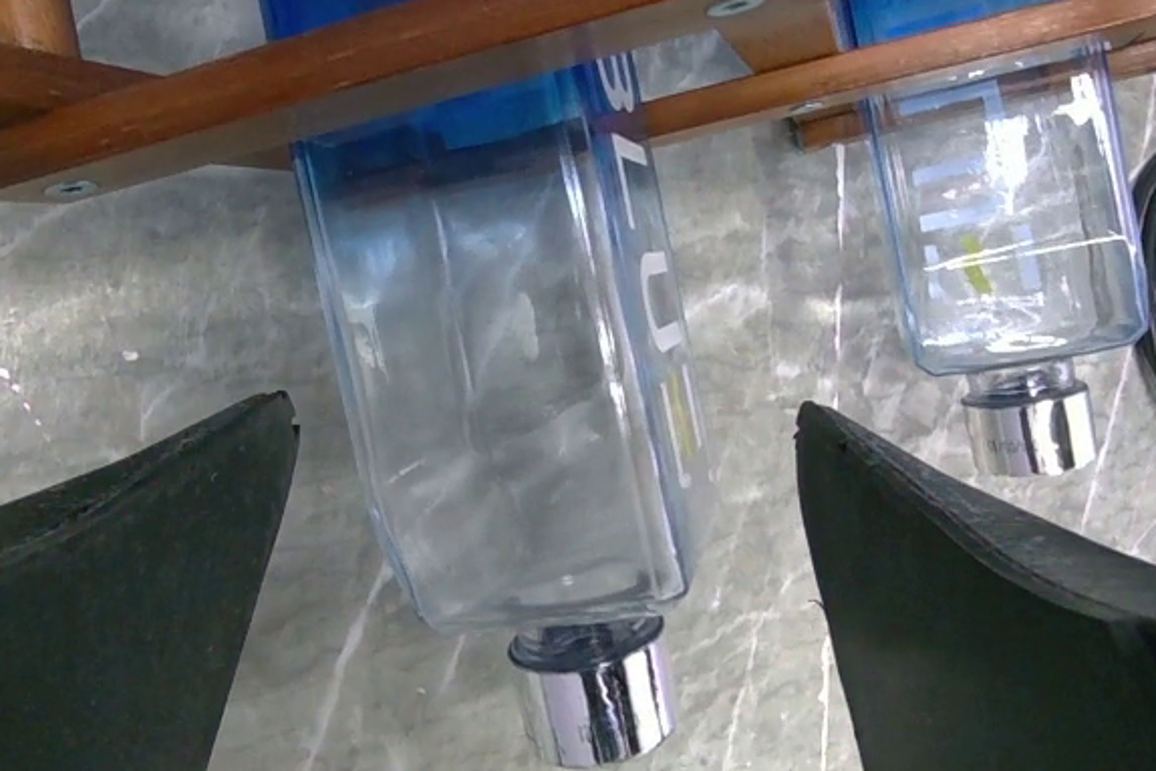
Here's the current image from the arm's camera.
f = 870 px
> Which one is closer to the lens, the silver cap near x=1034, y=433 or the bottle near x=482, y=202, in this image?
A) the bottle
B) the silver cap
A
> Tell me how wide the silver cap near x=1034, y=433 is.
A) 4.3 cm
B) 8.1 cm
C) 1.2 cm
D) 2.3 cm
D
